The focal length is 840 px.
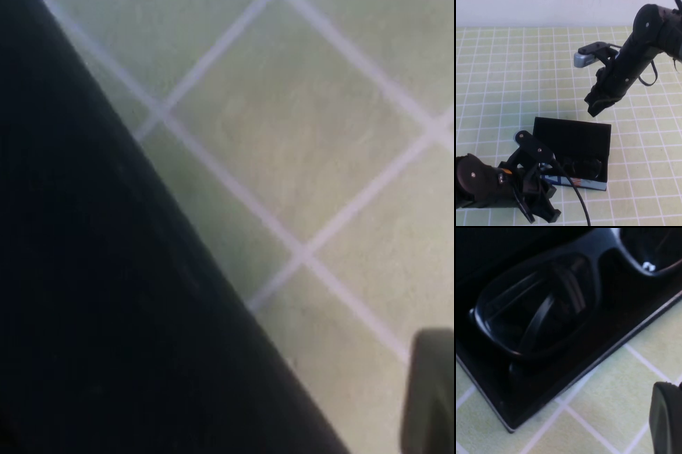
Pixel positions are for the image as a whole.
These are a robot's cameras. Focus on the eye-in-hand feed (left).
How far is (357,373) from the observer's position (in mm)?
204

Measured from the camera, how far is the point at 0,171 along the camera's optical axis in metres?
0.16

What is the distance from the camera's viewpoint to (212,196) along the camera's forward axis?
0.690 feet

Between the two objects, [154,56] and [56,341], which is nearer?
[56,341]

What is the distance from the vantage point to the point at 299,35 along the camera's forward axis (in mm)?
203

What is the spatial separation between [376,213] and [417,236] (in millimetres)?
10

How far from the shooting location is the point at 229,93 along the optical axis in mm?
208

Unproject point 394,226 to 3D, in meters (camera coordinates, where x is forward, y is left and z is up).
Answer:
(0.200, -0.039, 0.000)

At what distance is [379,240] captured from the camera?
0.20 meters

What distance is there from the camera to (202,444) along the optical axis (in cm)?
15.4

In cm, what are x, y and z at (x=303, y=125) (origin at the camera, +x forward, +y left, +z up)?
(20.4, -1.8, 2.4)

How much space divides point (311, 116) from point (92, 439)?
3.59 inches

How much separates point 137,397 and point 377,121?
0.287ft

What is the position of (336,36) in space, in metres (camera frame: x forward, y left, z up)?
(0.202, -0.025, 0.044)

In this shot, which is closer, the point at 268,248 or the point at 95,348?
the point at 95,348

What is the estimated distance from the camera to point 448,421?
0.314 feet

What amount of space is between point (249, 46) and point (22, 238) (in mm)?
77

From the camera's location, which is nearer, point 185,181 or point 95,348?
point 95,348

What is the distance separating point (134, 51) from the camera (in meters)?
0.21

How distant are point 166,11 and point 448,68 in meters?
0.07

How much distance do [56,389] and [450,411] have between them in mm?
92
